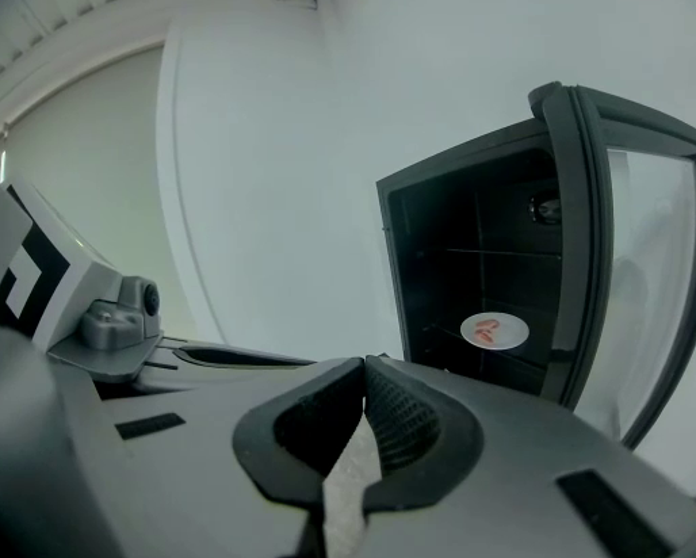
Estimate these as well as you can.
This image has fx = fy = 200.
**Question:** Along the viewing direction, how far away is the point at column 454, row 88?
(A) 72.3 in (B) 16.1 in (C) 34.1 in (D) 7.6 in
**Answer:** (B) 16.1 in

**Question:** Tell me the distance from the camera to the point at column 363, row 251.
(A) 29.2 in (B) 18.8 in (C) 12.2 in (D) 45.2 in
**Answer:** (D) 45.2 in

**Question:** Please verify whether the lens is less than 20 in from the point at column 233, row 225.
(A) Yes (B) No
**Answer:** (B) No

